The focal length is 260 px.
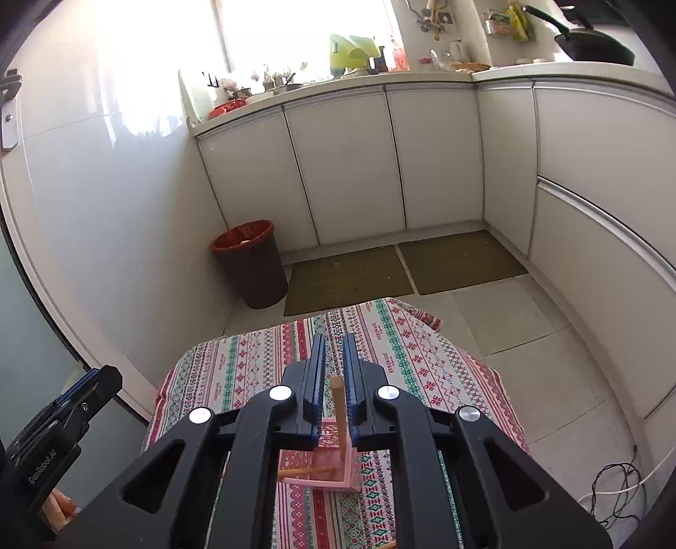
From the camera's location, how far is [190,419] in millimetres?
59

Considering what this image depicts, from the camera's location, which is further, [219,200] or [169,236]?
[219,200]

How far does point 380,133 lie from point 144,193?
2.907 feet

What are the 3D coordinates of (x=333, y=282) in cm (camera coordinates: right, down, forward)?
(0.1, 1.3, 110.7)

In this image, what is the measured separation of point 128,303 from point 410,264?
1.044 meters

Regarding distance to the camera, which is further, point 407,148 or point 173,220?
point 407,148

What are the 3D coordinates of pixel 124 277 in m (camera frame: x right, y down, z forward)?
(-0.542, -0.004, 0.512)

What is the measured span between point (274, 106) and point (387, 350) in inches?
38.10

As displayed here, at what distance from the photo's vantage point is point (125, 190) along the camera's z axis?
52.7 cm

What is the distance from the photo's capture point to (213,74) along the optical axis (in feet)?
3.324

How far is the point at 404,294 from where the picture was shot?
95.2 cm

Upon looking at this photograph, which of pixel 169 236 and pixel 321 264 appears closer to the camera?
pixel 169 236

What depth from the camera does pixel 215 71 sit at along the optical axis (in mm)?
1041

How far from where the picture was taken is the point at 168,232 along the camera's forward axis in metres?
0.727

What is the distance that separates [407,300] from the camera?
92.0cm

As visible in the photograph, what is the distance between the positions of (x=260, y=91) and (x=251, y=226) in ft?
3.137

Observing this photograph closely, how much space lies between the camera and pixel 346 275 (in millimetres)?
1128

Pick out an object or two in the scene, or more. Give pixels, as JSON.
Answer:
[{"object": "wooden chopstick", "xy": [339, 418]}, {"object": "pink basket", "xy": [325, 463]}]
